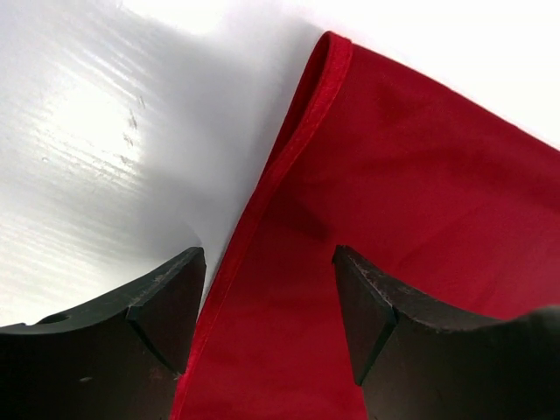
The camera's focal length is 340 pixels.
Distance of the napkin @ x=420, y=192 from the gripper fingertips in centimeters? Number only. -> 7.7
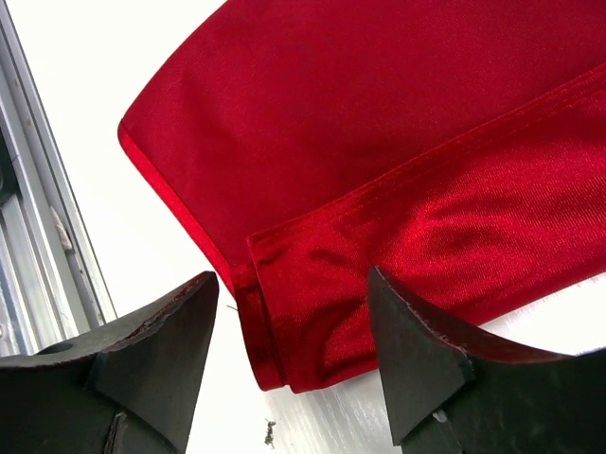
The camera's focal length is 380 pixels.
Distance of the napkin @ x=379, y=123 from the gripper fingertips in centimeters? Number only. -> 7.0
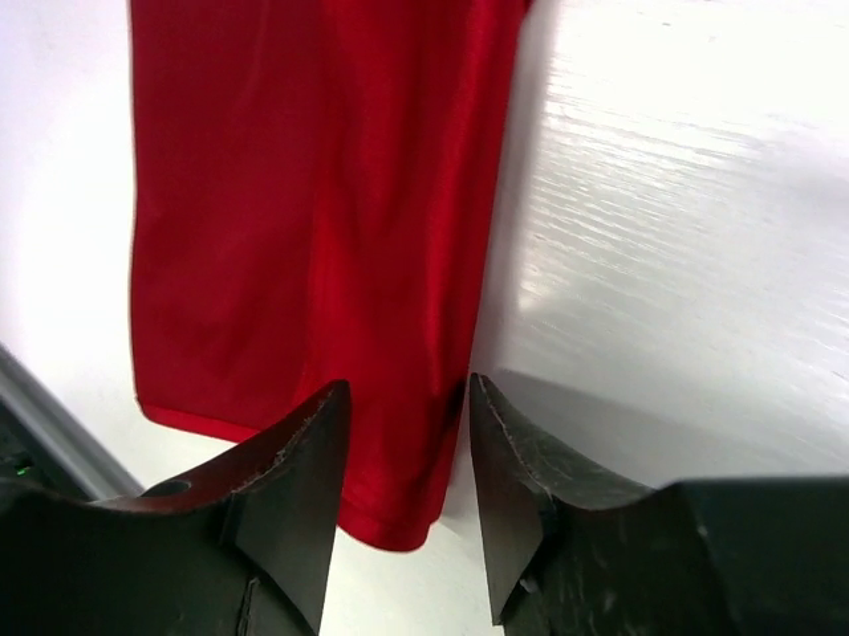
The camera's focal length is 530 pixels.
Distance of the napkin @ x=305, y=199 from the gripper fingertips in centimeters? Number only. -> 7.5
